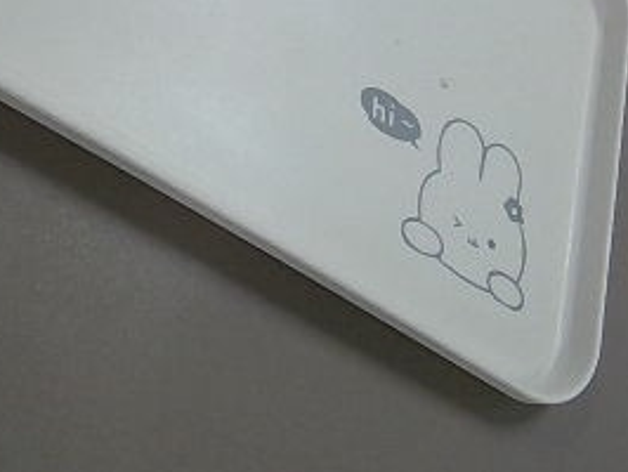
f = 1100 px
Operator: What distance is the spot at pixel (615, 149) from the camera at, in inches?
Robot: approx. 18 inches
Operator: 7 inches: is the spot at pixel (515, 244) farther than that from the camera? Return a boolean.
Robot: true
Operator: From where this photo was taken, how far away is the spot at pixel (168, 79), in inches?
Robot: approx. 13 inches
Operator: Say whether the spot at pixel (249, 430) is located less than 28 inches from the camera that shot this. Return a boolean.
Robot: true
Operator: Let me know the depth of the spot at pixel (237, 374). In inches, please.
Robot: approx. 13 inches
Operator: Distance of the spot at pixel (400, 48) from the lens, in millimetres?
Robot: approx. 402 millimetres
